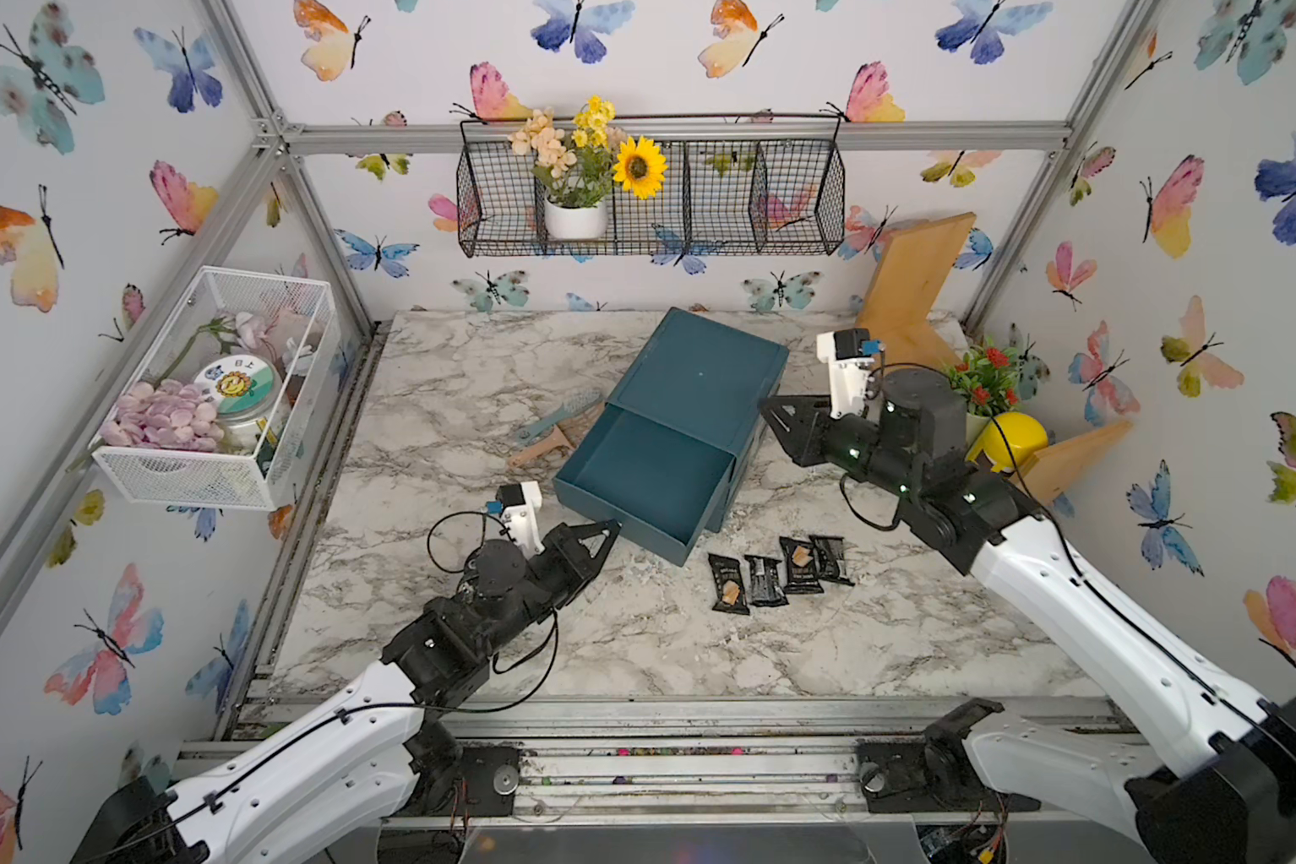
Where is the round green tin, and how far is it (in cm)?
(244, 386), 66.5 cm
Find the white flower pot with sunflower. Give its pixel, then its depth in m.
(588, 155), 0.875 m
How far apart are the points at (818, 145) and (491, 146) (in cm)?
48.3
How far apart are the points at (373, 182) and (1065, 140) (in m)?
1.07
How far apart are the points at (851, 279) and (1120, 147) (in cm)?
41.8
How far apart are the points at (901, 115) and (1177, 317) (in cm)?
45.3
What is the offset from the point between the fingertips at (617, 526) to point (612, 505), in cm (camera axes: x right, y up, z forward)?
-0.5, 3.1, -2.7
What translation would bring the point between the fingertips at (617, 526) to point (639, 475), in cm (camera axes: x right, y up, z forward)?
2.8, 5.7, 4.1
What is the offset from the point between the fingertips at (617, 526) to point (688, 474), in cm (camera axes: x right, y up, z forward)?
8.9, 5.9, 3.3
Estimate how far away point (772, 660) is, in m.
0.85
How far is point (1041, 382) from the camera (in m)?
1.07
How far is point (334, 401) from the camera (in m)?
1.18
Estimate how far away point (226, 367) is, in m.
0.68
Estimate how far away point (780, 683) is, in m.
0.83
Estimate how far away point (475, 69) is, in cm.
90.0
